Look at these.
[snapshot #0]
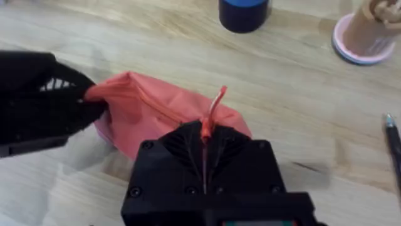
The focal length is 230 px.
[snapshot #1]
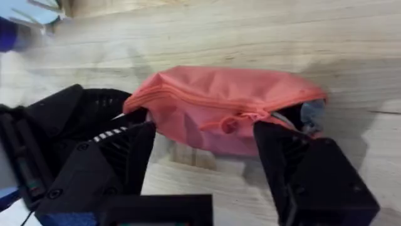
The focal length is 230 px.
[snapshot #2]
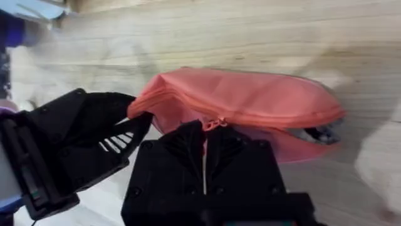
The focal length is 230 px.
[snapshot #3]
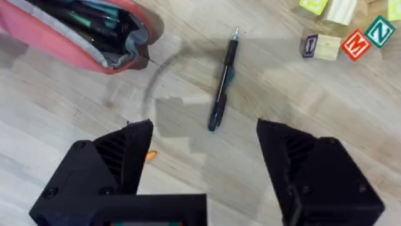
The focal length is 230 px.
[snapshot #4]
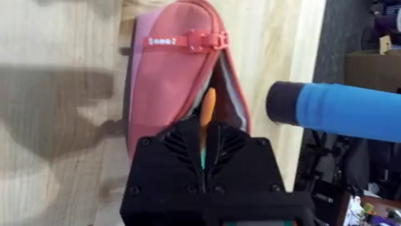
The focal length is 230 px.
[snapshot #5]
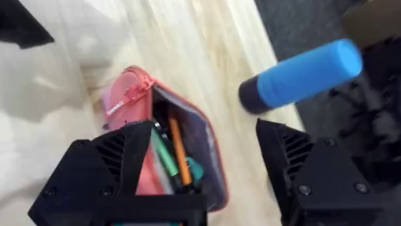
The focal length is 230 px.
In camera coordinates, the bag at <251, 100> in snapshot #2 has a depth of 20.2 cm.
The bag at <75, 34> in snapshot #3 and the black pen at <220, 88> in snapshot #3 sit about 17.9 cm from each other.
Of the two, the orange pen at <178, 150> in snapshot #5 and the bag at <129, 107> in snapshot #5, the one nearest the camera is the bag.
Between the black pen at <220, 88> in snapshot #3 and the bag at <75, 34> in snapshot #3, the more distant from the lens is the black pen.
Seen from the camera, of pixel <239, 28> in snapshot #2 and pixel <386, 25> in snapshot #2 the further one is pixel <239, 28> in snapshot #2.
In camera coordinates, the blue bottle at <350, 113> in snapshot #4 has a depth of 30.0 cm.
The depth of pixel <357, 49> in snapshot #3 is 28.6 cm.
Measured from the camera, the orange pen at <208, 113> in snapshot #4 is 20.3 cm away.
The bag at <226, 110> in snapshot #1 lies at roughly 21.3 cm from the camera.
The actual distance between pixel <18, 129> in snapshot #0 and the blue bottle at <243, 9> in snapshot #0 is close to 28.5 cm.
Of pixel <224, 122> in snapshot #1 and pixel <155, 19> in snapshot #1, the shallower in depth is pixel <224, 122> in snapshot #1.
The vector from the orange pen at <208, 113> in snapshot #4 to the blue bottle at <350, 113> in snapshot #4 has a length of 21.3 cm.
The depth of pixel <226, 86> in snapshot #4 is 21.0 cm.
